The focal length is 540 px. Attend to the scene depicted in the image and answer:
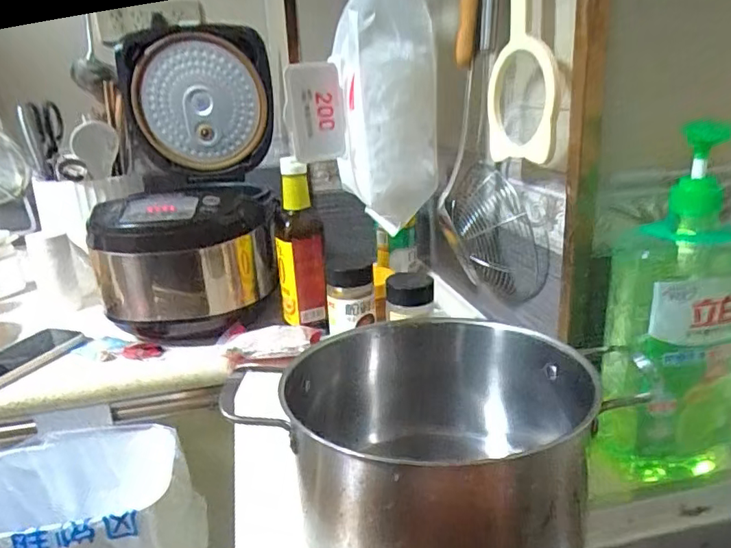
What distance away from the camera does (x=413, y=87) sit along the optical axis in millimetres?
547

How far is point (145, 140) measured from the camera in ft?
2.742

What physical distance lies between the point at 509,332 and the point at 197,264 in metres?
0.404

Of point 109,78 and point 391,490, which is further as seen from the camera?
point 109,78

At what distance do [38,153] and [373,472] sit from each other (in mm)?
820

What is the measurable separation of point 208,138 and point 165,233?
23.6 centimetres

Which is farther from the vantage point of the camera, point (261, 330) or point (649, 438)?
point (261, 330)

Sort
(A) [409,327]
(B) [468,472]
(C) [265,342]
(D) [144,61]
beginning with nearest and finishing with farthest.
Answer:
(B) [468,472]
(A) [409,327]
(C) [265,342]
(D) [144,61]

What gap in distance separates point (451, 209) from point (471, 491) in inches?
12.73

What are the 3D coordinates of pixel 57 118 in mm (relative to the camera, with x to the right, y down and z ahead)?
(-483, -244, 851)

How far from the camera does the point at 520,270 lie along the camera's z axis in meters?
0.560

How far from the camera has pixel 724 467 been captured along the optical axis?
46.4 cm

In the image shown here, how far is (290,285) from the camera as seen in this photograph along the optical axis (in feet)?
2.271

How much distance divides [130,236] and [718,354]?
0.606 metres

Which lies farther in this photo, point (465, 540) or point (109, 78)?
point (109, 78)

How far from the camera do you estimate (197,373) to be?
66.2 cm

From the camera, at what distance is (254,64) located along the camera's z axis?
726 millimetres

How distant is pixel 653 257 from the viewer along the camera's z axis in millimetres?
427

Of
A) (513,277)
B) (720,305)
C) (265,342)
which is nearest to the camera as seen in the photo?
(720,305)

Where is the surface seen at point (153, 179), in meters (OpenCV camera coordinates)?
(-0.354, -0.157, 0.905)

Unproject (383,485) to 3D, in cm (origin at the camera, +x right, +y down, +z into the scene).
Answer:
(1.0, 12.2, 31.3)

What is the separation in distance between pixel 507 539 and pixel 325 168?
19.56 inches

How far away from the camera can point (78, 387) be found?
25.42 inches
